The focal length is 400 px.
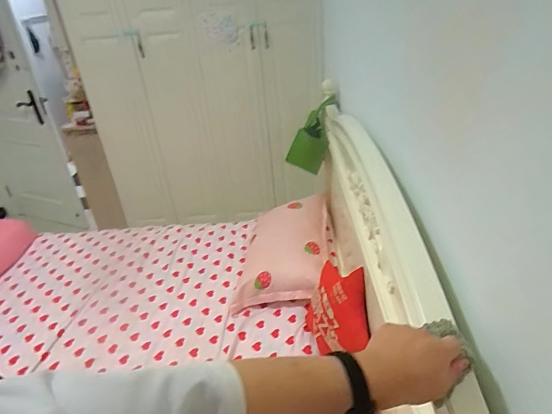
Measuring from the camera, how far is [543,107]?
31.86 inches

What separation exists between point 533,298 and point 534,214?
0.620 feet

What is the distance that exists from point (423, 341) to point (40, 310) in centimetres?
168.2

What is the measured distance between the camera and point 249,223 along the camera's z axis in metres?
2.062

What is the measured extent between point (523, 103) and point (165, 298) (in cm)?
145.5

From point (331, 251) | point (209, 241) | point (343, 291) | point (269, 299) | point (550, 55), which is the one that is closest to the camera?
point (550, 55)

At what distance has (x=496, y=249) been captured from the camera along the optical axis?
0.909 meters

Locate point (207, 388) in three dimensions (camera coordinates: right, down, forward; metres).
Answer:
(-0.061, 0.165, 0.362)

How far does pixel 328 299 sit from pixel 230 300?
47.5 centimetres

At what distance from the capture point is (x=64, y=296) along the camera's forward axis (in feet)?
5.817

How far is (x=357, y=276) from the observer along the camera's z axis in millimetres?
1234

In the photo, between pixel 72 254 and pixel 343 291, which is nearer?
pixel 343 291

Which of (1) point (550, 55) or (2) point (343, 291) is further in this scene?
(2) point (343, 291)

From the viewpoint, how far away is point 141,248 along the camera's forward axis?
2.066 m

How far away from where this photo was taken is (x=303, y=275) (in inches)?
60.98

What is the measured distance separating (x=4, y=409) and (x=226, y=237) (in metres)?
1.747

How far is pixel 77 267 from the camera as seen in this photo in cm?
194.3

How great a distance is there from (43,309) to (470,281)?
162.9cm

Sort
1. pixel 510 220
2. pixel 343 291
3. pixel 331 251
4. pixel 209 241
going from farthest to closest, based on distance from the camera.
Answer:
pixel 209 241 → pixel 331 251 → pixel 343 291 → pixel 510 220

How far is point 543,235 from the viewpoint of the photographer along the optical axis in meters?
0.848

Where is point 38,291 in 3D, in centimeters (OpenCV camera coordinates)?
(-106.5, 38.0, 182.5)

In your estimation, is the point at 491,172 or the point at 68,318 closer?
the point at 491,172

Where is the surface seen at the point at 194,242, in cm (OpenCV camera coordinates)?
(-40.8, 17.7, 202.3)
